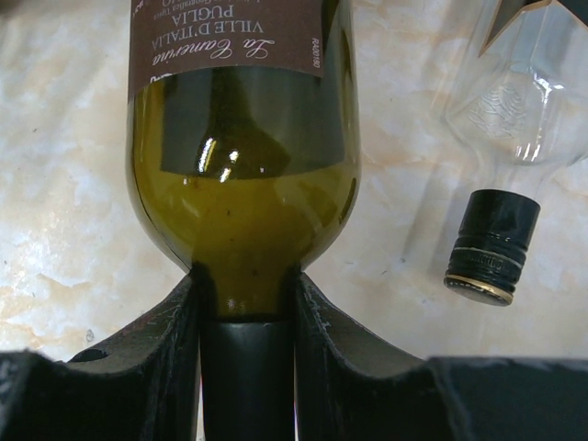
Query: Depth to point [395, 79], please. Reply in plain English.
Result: From the viewpoint of this photo, point [395, 79] is 23.5 cm away.
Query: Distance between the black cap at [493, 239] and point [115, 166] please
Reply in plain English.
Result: Straight-line distance, the black cap at [493, 239] to point [115, 166]: 18.9 cm.
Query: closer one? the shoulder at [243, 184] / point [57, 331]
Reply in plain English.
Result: Of the shoulder at [243, 184] and point [57, 331], the one in front from the camera's view is the shoulder at [243, 184].
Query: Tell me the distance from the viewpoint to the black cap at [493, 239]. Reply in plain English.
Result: From the viewpoint of this photo, the black cap at [493, 239] is 17.9 cm away.
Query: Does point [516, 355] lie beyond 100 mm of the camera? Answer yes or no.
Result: Yes.
